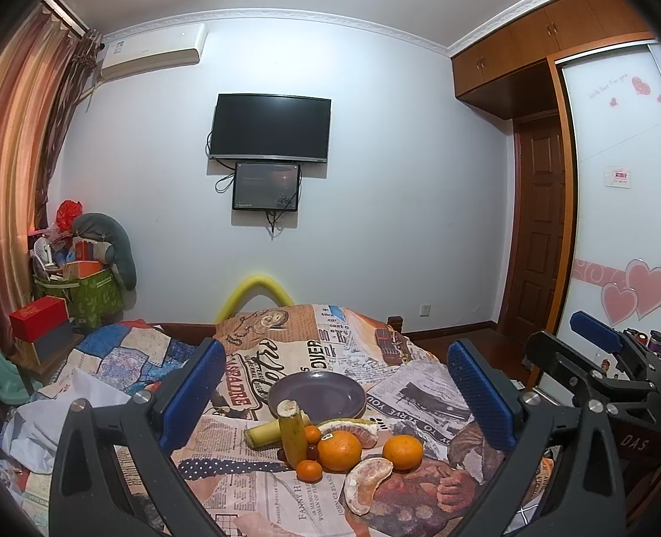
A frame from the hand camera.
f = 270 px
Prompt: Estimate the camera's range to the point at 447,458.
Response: About 0.32 meters.

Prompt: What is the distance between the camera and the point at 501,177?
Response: About 1.97 meters from the camera.

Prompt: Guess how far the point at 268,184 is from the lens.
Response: Approximately 1.49 meters.

